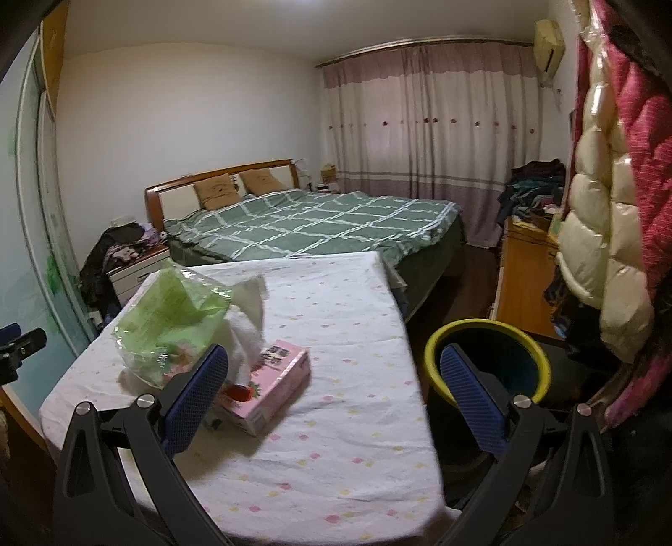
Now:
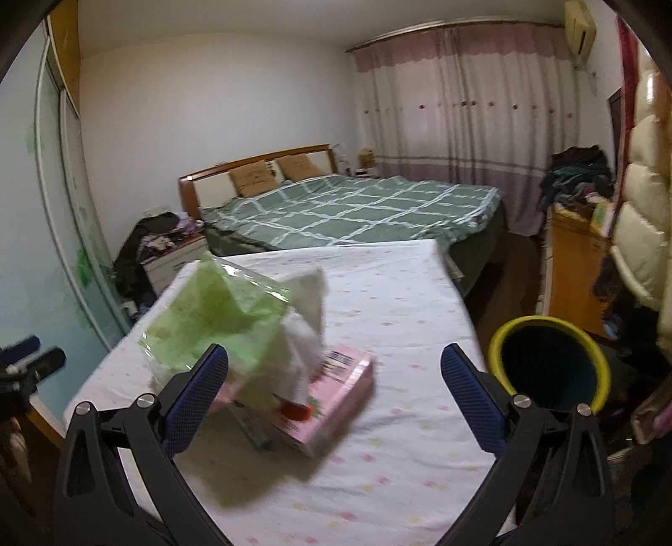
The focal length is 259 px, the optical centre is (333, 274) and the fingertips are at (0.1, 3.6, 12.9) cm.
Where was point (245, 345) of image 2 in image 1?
[197, 334]
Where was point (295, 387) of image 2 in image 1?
[237, 371]
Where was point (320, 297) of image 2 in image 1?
[261, 300]
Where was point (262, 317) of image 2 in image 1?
[210, 312]
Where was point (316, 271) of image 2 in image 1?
[257, 277]
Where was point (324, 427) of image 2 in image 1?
[263, 408]
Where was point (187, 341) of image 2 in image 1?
[151, 334]
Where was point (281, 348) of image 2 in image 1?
[226, 338]
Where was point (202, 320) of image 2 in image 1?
[163, 317]
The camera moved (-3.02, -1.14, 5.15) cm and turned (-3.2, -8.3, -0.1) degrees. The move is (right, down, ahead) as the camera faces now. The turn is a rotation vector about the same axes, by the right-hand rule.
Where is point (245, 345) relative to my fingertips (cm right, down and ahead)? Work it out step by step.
In image 1: (197, 334)
Lens distortion: too large to triangulate
Depth ≈ 20.0 cm
Right of the camera ≈ -7.4 cm
Down from the camera ≈ 5.9 cm
From the fingertips = (right, down, depth) - fingertips = (-7.4, 5.9, 20.0) - (0.1, 3.6, 12.9) = (-7.5, 2.3, 7.1) cm
Is that point where the fingertips would close? no
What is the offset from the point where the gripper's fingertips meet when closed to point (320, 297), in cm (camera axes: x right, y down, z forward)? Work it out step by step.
In image 1: (261, 300)
Lens distortion: too large to triangulate
Depth ≈ 27.3 cm
Right of the camera = (x - centre x) * depth / focal length = (320 - 333) * 27.3 / 259 = -1.4 cm
Down from the camera = (y - centre y) * depth / focal length = (297 - 274) * 27.3 / 259 = 2.4 cm
From the fingertips = (right, down, depth) - fingertips = (-1.4, 2.4, 27.3) - (0.1, 3.6, 12.9) = (-1.5, -1.2, 14.4) cm
Is that point where the fingertips would close? no
